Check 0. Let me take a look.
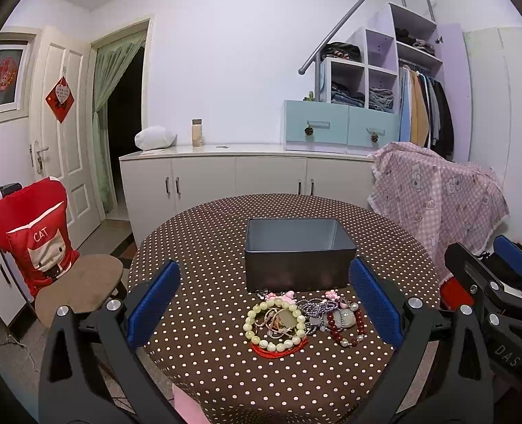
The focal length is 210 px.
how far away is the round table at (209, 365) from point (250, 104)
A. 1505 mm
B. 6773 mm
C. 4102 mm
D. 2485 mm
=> A.
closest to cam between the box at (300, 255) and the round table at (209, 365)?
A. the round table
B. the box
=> A.
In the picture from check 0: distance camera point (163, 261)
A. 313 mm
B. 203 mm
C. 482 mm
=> A.
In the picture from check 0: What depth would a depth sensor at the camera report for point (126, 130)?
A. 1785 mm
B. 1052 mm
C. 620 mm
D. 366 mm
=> A.
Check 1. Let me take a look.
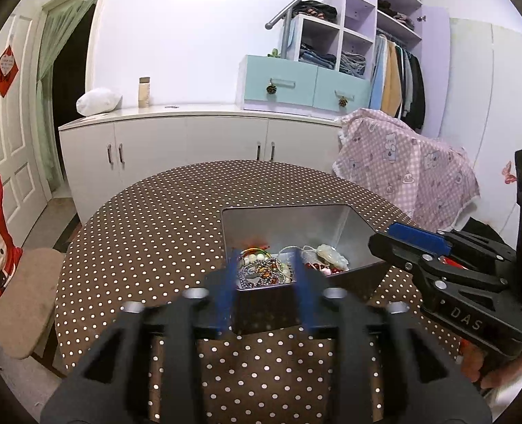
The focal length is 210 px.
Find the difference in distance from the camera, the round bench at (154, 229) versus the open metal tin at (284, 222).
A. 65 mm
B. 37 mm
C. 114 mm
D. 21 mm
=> B.
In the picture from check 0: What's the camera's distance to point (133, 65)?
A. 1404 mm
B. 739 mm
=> A.
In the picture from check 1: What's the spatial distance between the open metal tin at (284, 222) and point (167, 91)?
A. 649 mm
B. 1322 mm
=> B.
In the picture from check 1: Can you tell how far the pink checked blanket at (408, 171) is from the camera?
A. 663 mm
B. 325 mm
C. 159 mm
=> A.
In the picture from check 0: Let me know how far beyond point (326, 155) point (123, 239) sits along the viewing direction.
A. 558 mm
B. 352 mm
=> A.
